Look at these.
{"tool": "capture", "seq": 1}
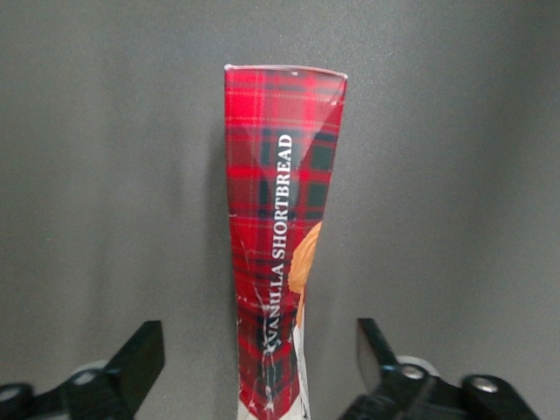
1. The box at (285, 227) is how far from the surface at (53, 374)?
approx. 215 mm
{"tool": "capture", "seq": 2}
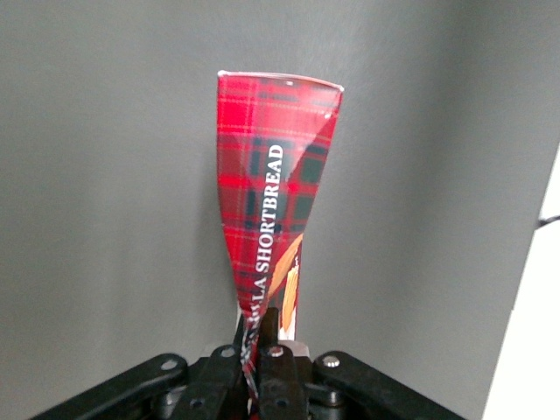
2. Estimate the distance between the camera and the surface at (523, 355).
approx. 340 mm
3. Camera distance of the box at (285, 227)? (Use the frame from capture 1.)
approx. 115 mm
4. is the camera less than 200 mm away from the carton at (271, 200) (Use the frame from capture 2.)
yes
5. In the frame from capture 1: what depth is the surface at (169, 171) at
approx. 210 mm
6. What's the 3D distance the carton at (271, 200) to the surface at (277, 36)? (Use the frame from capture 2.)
approx. 219 mm
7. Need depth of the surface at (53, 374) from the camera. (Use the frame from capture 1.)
approx. 225 mm
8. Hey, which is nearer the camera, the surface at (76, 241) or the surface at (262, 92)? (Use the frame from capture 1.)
the surface at (262, 92)
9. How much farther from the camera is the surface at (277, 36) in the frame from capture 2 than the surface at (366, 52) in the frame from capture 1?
70 mm
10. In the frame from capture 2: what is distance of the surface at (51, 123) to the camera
approx. 275 mm
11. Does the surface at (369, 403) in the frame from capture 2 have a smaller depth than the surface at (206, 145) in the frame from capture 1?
yes
